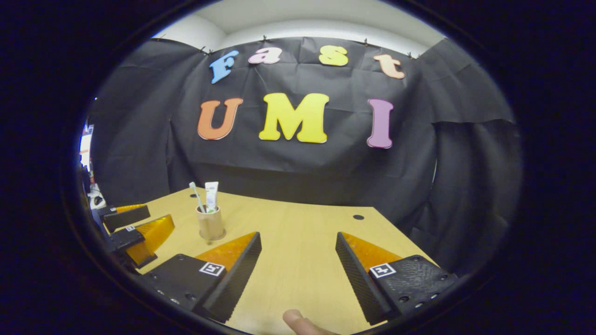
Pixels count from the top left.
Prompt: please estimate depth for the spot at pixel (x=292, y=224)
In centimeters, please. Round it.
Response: Roughly 42 centimeters

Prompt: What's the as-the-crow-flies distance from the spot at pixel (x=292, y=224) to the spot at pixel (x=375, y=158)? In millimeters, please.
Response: Roughly 463 millimeters

